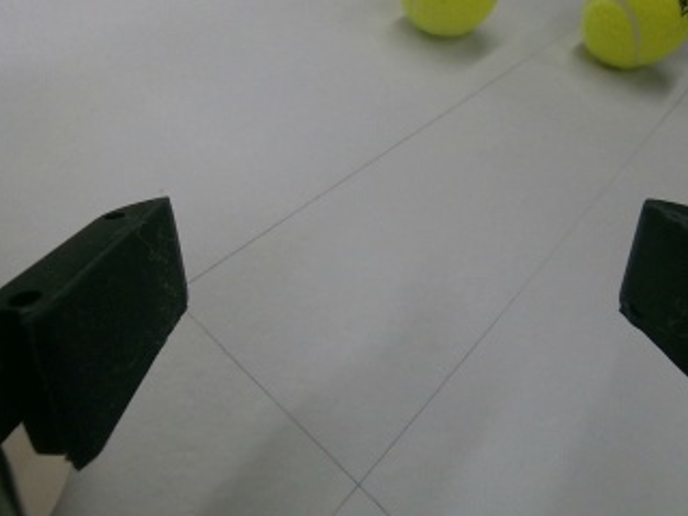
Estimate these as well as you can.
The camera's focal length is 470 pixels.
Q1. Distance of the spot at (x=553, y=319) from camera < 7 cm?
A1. no

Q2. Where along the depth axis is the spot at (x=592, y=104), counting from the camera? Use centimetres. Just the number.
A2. 27.3

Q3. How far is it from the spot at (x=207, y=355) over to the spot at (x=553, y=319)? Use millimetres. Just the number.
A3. 125

